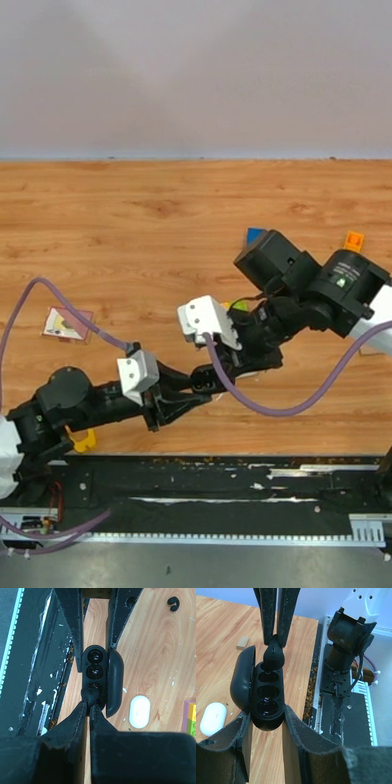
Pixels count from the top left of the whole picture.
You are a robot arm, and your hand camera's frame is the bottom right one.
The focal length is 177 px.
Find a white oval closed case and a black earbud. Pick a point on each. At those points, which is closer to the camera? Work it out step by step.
White oval closed case: at (213, 718), depth ≈ 31.0 cm
Black earbud: at (274, 656), depth ≈ 12.4 cm
Comparison: 12.4 < 31.0
Closer to the camera: black earbud
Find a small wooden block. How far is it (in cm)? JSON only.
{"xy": [243, 642], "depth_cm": 49.1}
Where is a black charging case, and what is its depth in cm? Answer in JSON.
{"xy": [268, 695], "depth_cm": 13.5}
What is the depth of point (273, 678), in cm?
14.0
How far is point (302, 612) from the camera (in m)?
0.694
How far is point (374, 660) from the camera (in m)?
0.510
